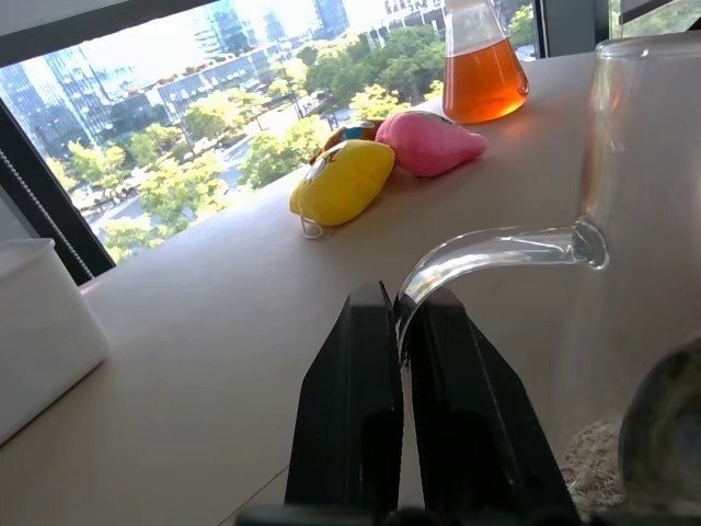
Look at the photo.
Input: Camera distance of pixel (318, 214)? In cm, please.
Output: Depth: 37.8 cm.
Input: Would you say pixel (481, 72) sits under 66 cm away from the camera? Yes or no?
Output: yes
Input: Report the depth value at pixel (386, 341). In cm, please.
Output: Maybe 7.3 cm.
Input: please estimate depth for pixel (232, 209)
In cm, please.
Output: Maybe 56.2 cm.
Input: What distance separates pixel (232, 209) from pixel (99, 386)? In cm, please.
Output: Best guess: 30.5 cm.
Input: Give the 3D distance separating pixel (318, 214) and pixel (238, 504). In cm, please.
Output: That's roughly 24.5 cm.
Input: Need depth of pixel (238, 504) from the camera. In cm, please.
Output: 18.1 cm.
Input: So how far away from us is pixel (353, 149) in this picture? In cm, please.
Output: 38.5 cm from the camera.
